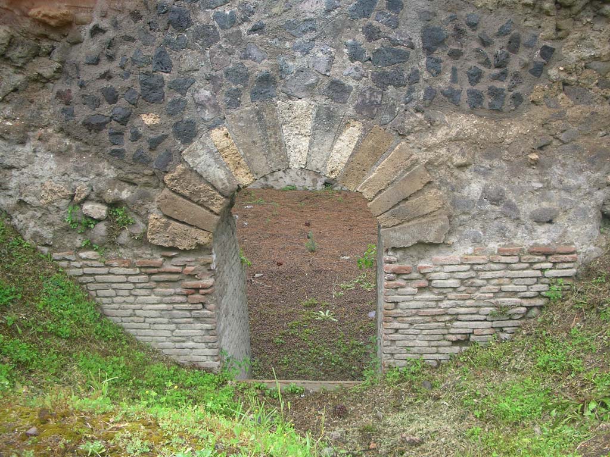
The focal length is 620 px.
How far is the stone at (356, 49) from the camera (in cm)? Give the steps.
Edge pixels: (353, 39), (360, 62)
True size ≈ 17.7 cm
Size in the image = √((360 - 353)² + (62 - 39)²) = 24 px
Distance = focal length · true size / size in the image = 620 · 17.7 / 24 = 457.2 cm
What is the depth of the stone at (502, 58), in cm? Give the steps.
Edge pixels: (501, 48), (501, 68)
True size ≈ 14.2 cm
Size in the image = 68 - 48 = 20 px
Distance = focal length · true size / size in the image = 620 · 14.2 / 20 = 440.2 cm
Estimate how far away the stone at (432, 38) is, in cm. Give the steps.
Edge pixels: (430, 24), (430, 54)
True size ≈ 21.9 cm
Size in the image = 54 - 24 = 30 px
Distance = focal length · true size / size in the image = 620 · 21.9 / 30 = 452.6 cm
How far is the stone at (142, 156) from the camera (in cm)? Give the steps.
Edge pixels: (136, 150), (148, 163)
True size ≈ 14.0 cm
Size in the image = √((148 - 136)² + (163 - 150)²) = 18 px
Distance = focal length · true size / size in the image = 620 · 14.0 / 18 = 482.2 cm
